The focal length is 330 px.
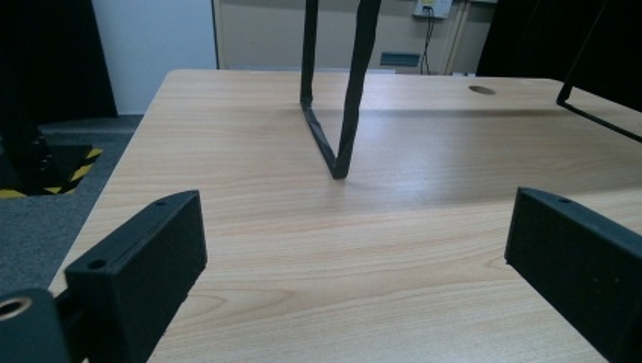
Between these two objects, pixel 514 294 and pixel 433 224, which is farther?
pixel 433 224

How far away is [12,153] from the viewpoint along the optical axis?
1156 millimetres

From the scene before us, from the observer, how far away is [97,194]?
1.205 meters

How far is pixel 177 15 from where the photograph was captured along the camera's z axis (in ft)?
4.624

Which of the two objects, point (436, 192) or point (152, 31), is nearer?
point (436, 192)

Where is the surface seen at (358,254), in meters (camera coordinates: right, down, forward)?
(0.025, 0.050, 0.224)

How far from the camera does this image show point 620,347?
66mm

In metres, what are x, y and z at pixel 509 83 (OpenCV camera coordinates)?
(0.400, -0.209, 0.694)

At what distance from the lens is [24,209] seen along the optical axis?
1.100 m

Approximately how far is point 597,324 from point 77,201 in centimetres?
142.7

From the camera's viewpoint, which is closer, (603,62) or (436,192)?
(436,192)

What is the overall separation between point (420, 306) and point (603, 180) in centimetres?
30.3

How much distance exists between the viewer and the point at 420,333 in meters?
0.177

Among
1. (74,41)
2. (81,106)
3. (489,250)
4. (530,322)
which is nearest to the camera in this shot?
(530,322)

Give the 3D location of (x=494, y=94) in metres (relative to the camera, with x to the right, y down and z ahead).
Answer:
(0.325, -0.164, 0.613)

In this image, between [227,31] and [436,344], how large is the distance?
1.609m

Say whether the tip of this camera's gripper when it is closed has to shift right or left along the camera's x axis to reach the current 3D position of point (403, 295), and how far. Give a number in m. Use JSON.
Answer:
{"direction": "right", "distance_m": 0.040}

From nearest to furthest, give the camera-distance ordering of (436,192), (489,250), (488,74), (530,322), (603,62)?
(530,322) → (489,250) → (436,192) → (603,62) → (488,74)

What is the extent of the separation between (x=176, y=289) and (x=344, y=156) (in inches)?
8.69

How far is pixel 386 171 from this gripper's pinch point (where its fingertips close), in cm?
21.9

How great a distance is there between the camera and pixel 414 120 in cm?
45.5

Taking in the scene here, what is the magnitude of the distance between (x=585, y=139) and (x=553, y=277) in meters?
0.490

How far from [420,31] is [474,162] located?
1559mm

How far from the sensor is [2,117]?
3.578 ft

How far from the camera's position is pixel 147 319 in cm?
6.5

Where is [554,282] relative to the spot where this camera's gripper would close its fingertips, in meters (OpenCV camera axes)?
(0.049, 0.018, -0.032)

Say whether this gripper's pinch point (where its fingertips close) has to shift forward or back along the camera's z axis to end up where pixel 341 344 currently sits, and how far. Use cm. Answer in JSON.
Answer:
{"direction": "forward", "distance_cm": 5.5}
